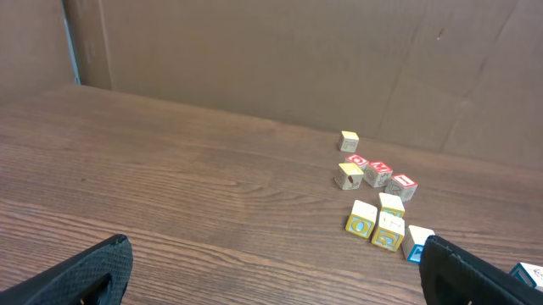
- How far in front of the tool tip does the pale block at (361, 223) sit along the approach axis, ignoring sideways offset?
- 7.6 inches
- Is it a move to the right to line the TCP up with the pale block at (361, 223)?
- yes
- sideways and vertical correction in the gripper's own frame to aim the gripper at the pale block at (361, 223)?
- right: 4.2 inches, then down: 6.0 inches
